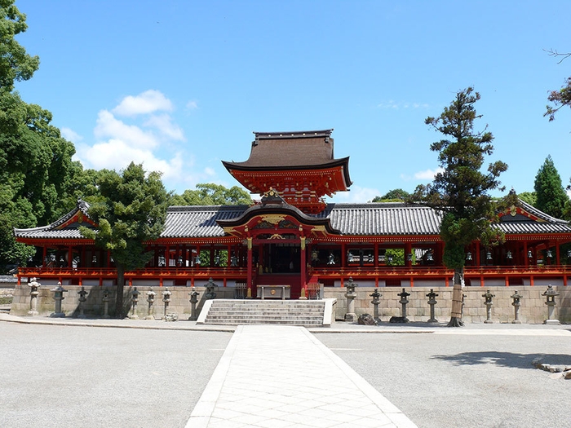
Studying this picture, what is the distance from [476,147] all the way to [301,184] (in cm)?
1312

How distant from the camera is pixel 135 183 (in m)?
28.9

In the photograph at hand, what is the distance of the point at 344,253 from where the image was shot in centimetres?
3106

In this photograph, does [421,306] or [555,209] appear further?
[555,209]

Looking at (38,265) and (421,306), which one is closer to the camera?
(421,306)

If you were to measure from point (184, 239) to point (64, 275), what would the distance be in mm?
8180

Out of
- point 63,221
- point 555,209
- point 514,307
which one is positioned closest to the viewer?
point 514,307

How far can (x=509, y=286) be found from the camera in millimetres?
28500

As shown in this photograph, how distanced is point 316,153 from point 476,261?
13300mm

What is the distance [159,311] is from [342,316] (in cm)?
1072

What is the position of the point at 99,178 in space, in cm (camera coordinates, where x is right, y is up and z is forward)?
(-1059, 205, 2878)

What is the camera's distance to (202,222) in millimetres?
34344

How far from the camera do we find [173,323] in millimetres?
24859

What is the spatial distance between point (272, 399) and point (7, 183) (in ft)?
137

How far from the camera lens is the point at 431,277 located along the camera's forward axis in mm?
29578

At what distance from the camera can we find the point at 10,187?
4228cm

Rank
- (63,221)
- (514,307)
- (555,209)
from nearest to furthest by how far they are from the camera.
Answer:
1. (514,307)
2. (63,221)
3. (555,209)

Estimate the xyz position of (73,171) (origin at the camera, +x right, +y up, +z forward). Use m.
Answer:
(-20.87, 4.18, 49.72)

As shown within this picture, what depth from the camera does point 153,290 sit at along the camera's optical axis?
3022cm

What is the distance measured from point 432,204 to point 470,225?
2145 mm

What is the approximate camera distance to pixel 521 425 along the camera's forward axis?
680 centimetres

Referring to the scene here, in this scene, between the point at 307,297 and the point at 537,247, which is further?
the point at 537,247

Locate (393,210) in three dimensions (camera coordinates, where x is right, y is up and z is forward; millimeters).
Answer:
(7293, 220, 34031)
